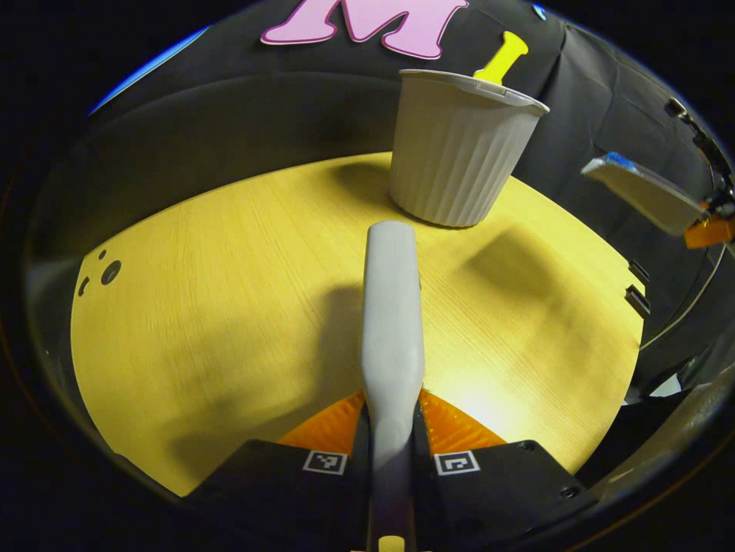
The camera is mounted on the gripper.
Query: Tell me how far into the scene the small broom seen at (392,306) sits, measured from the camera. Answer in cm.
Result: 13.1
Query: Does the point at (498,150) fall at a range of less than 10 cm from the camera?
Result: Nope.
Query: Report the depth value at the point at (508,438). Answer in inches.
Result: 6.4
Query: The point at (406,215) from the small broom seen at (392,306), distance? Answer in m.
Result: 0.276
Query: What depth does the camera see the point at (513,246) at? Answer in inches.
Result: 14.0
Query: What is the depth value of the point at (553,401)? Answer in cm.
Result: 18.7
